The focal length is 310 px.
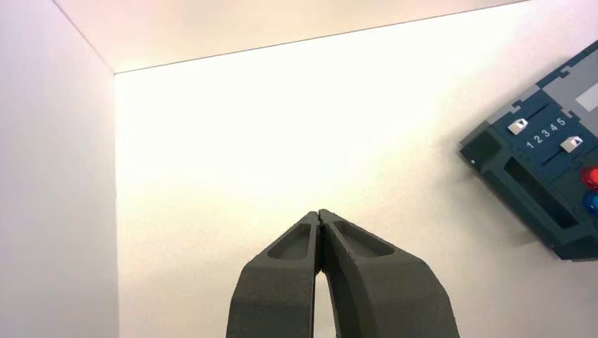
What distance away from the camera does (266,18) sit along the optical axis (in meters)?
0.50

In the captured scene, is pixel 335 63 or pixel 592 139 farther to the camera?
pixel 335 63

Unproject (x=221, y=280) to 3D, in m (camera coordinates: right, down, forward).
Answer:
(-0.107, 0.151, 0.421)

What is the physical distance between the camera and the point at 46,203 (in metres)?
0.34

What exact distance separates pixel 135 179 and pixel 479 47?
24.77 inches

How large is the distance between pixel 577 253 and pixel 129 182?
2.057 feet

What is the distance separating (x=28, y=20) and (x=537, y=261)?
72.4cm

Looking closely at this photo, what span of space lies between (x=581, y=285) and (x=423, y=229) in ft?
0.72

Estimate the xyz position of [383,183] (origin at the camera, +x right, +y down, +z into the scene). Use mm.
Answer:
(129, 18, 463)

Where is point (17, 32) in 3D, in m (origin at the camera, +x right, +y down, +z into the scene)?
(-0.315, -0.157, 0.341)

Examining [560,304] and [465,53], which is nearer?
[560,304]

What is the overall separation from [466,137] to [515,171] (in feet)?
0.26

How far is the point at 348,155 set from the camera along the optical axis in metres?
0.48

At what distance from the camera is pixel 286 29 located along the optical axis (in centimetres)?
52.5

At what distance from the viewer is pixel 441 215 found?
1.462 feet

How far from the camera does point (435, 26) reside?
56.2cm

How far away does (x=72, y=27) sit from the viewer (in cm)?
43.5

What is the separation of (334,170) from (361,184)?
46mm

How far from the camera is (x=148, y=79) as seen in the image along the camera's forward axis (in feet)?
1.74

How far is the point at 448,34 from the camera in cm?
55.5
